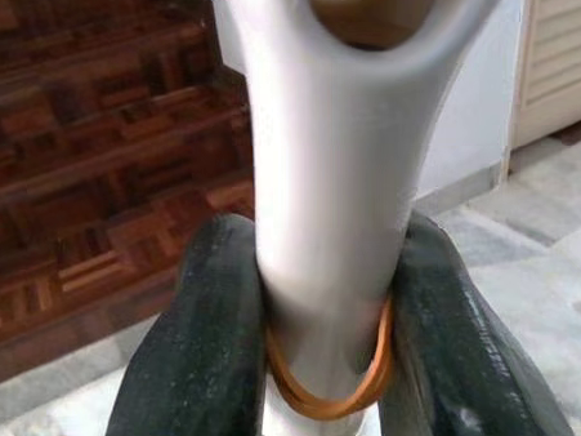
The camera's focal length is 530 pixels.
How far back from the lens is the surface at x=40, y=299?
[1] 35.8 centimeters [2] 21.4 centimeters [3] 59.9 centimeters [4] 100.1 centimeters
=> [4] 100.1 centimeters
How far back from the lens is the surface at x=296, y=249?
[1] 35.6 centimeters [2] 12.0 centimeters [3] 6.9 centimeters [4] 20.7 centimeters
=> [3] 6.9 centimeters
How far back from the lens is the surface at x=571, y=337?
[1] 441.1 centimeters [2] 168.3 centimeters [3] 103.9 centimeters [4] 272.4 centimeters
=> [3] 103.9 centimeters
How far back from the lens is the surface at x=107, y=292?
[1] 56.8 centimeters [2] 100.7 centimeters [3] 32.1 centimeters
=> [2] 100.7 centimeters
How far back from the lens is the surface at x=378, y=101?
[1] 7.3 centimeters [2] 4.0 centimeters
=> [1] 7.3 centimeters
